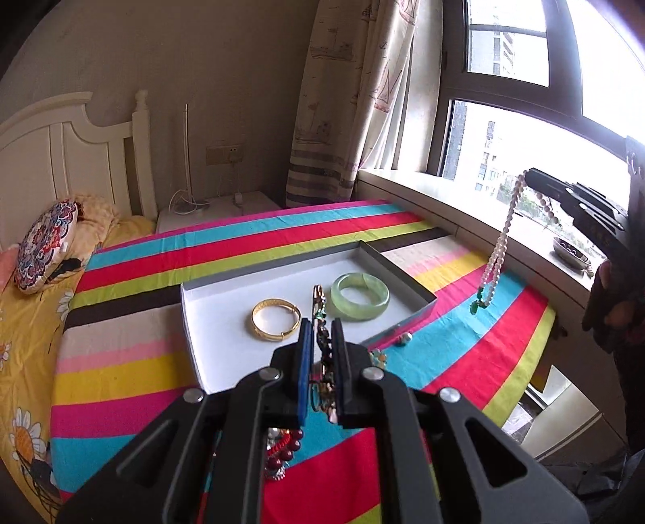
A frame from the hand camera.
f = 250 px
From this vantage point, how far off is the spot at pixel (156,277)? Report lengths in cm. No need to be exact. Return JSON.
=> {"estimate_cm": 33}
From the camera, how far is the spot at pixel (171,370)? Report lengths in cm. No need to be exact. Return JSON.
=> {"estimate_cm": 21}
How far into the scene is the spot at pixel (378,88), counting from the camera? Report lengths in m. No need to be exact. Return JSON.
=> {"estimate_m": 0.62}
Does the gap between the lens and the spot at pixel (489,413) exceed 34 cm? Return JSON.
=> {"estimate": false}
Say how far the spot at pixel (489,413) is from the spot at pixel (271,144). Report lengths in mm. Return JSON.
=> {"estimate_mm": 1259}
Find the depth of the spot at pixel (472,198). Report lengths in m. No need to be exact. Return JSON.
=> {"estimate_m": 0.70}
